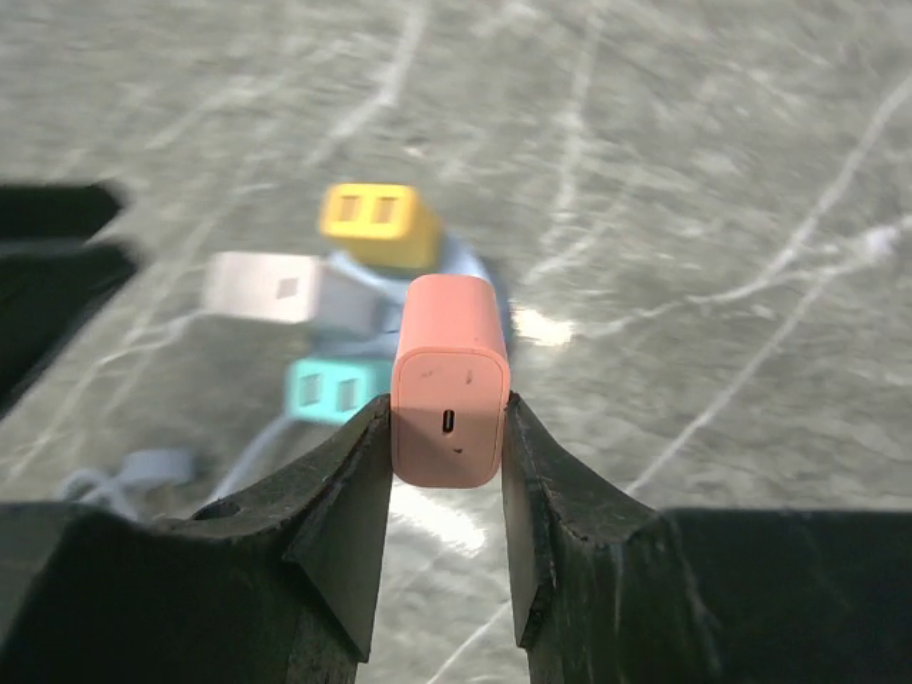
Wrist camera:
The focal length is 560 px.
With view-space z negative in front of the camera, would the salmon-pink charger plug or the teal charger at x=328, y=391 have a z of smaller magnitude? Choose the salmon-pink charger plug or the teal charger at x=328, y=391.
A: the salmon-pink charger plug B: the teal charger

A

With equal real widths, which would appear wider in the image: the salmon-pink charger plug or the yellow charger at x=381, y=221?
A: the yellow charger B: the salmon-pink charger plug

B

